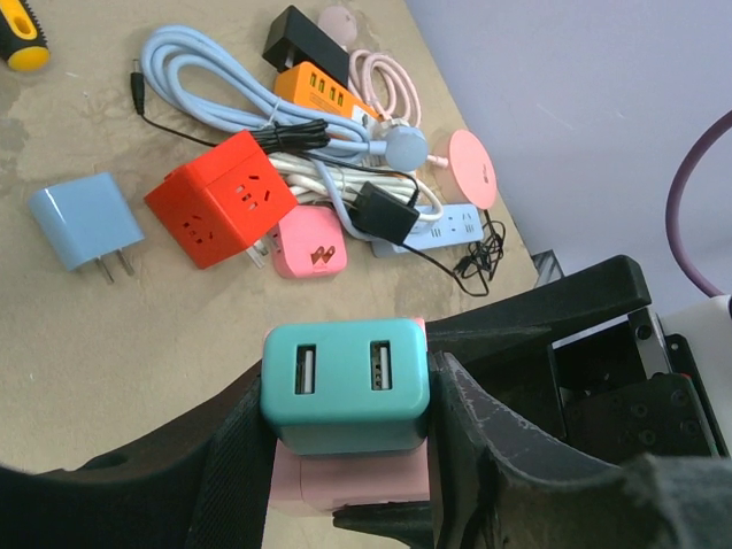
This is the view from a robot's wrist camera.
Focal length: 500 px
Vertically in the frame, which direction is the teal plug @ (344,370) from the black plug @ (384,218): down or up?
Down
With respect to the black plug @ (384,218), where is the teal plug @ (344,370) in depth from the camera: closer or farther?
Closer
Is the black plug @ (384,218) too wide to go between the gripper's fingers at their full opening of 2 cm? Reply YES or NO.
YES
